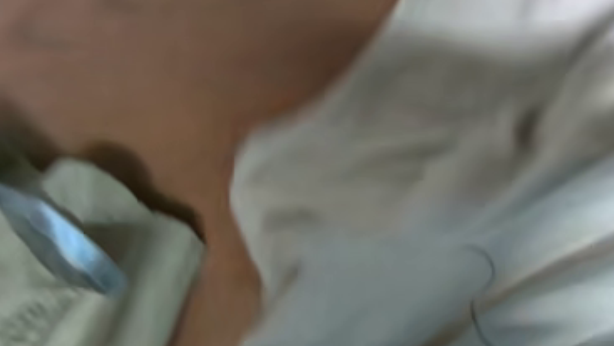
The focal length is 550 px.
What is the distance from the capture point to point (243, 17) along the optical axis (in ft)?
1.403

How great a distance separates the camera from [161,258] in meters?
0.350

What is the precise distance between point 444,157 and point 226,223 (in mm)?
156

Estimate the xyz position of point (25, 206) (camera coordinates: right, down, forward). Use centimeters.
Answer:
(-17.6, 2.1, 33.7)

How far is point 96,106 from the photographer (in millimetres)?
431

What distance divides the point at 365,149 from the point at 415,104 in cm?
4.7

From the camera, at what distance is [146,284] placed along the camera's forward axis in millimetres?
339

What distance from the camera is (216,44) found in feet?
1.397

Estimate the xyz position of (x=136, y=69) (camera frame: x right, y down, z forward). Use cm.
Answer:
(-13.4, -8.1, 43.3)

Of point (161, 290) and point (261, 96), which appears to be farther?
point (261, 96)

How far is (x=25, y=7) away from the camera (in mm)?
470

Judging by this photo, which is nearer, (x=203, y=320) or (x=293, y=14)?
(x=203, y=320)

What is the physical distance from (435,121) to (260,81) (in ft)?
0.434

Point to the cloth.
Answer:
(549,214)

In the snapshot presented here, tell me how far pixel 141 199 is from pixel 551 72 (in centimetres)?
30.0

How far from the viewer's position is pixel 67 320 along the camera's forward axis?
26.1 cm

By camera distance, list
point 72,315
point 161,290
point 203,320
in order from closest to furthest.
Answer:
point 72,315, point 161,290, point 203,320

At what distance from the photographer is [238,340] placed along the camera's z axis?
363 mm
